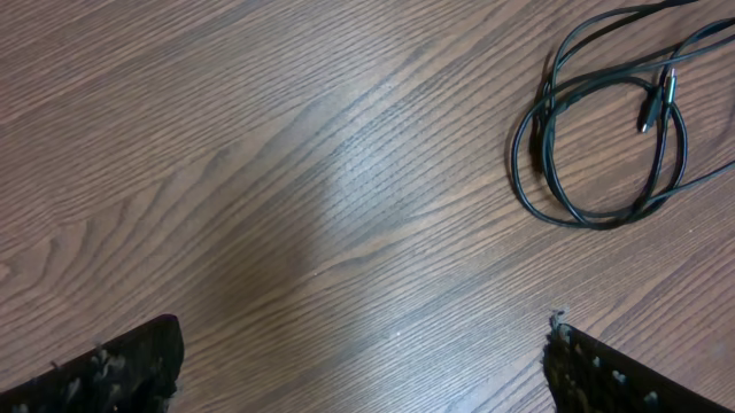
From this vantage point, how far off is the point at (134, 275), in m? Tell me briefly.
Roughly 0.292 m.
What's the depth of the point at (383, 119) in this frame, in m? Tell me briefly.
About 0.306 m from the camera.
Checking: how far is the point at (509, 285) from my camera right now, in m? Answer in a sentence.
It's about 0.326 m away.
